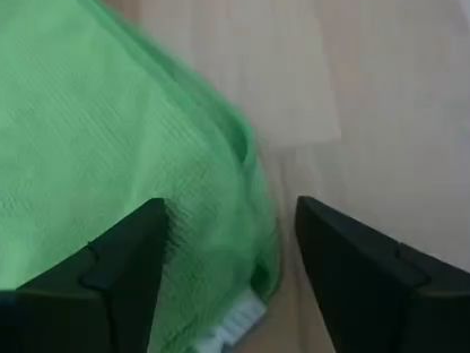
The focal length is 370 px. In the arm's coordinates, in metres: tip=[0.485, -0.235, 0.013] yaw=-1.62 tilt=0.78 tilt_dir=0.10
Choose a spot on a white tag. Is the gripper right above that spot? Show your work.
White tag: pixel (229, 319)
Where the gripper would land: (233, 217)
Error right in the image ~ -0.003 m
Error up in the image ~ -0.028 m
Image right, in the arm's axes = (cos(yaw), sin(yaw)) = (cos(-1.62), sin(-1.62)) = (-0.049, -0.999)
Image up, in the arm's axes = (-sin(yaw), cos(yaw)) = (0.999, -0.049)
Move = error right * image right + error up * image up = -0.003 * (-0.049, -0.999) + (-0.028) * (0.999, -0.049) = (-0.028, 0.004) m
Goal = tip + move = (0.485, -0.235) + (-0.028, 0.004) = (0.457, -0.231) m
Length of the move = sqrt((-0.028)**2 + 0.004**2) = 0.028 m
Lined up (within 0.02 m)? 0.028 >= 0.02, so no
